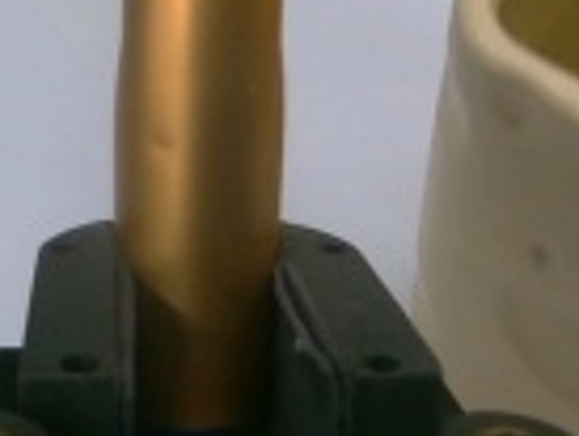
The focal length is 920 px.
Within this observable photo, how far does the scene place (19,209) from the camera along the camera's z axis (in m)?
0.256

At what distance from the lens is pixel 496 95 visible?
13.3cm

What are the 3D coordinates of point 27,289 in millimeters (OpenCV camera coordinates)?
(-70, 19, 239)

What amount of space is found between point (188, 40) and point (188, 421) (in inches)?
1.34

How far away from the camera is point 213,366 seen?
8.4 centimetres

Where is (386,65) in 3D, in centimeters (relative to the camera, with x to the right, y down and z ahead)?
(2.7, -4.4, 28.1)

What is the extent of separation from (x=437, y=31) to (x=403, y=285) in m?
0.090

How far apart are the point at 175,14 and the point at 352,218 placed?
0.175 metres

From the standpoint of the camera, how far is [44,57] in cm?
29.1

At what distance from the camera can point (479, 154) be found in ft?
0.472

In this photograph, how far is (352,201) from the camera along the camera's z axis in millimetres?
253

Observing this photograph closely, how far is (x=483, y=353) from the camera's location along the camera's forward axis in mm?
181

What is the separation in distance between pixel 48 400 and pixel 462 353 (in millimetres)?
133

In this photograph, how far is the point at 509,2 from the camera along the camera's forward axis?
145mm

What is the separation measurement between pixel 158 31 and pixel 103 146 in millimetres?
196

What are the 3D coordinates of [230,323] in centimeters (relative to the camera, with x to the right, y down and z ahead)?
(-0.6, 1.0, 8.4)

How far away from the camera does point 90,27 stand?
299 millimetres
